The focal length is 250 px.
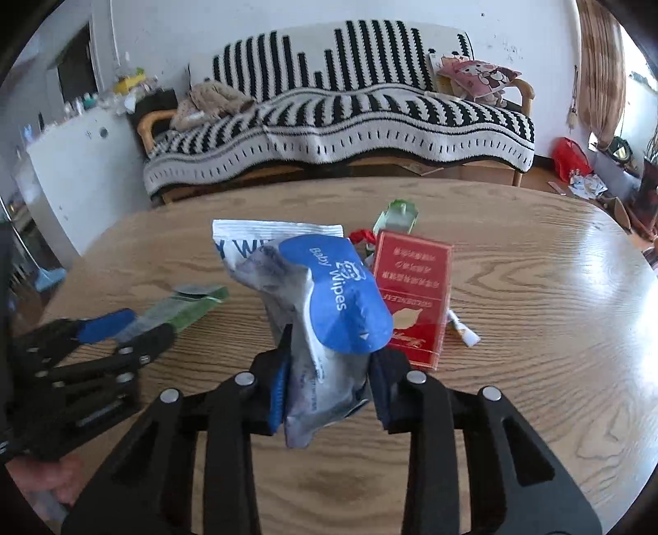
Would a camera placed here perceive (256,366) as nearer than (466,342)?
Yes

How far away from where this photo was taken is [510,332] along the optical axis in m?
0.165

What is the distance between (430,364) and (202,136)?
101.3cm

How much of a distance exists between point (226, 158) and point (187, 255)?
658 mm

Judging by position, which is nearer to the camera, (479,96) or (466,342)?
(466,342)

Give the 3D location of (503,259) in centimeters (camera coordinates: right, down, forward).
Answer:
(18.3, -1.1, 22.1)

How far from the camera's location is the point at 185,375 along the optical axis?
0.564 feet

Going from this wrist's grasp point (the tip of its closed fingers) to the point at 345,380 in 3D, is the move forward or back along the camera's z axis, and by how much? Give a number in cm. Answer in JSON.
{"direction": "back", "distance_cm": 4.1}

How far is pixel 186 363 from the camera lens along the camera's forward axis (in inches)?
7.09

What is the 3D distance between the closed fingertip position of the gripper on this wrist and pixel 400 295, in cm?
5.4

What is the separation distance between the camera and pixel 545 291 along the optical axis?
18.4 cm

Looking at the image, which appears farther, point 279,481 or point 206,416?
point 279,481

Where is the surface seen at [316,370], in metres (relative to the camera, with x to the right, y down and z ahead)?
(-0.005, 0.036, 0.084)

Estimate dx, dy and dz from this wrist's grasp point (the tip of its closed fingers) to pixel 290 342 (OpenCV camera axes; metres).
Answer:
(-0.017, -0.008, -0.034)

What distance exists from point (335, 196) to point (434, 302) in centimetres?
23.0

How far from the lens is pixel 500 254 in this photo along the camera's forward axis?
22.6 centimetres

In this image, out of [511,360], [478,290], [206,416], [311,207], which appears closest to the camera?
[206,416]

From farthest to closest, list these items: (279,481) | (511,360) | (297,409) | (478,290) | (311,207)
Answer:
1. (311,207)
2. (478,290)
3. (511,360)
4. (279,481)
5. (297,409)

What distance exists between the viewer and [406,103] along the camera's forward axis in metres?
0.698

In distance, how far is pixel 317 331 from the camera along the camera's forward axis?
0.086 m

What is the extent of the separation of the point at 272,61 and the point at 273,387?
1452mm

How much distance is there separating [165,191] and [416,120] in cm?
101.9

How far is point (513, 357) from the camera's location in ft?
0.491

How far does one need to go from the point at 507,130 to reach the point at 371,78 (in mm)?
706

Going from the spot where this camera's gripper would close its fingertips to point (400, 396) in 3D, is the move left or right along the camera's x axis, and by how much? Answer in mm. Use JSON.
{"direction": "right", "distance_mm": 21}

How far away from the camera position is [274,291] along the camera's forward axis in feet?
0.336

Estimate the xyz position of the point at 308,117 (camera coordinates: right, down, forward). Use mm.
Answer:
(-73, -499, 724)
